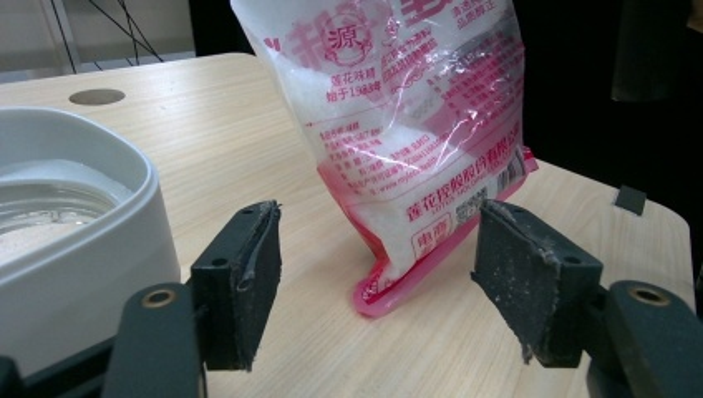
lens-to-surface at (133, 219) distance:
79 millimeters
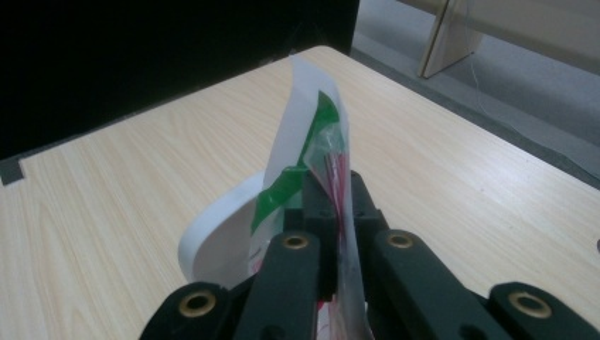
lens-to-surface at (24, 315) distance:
266 millimeters
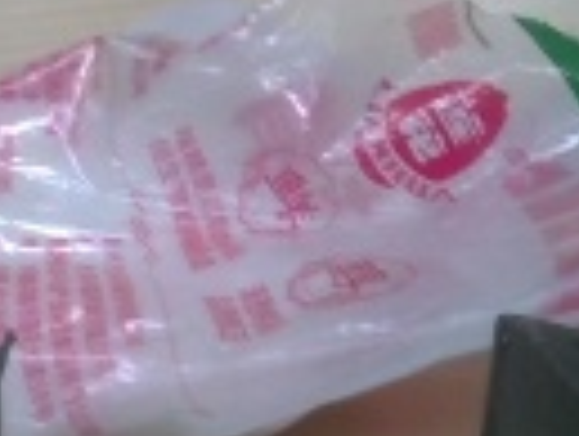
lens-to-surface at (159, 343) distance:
142 millimeters
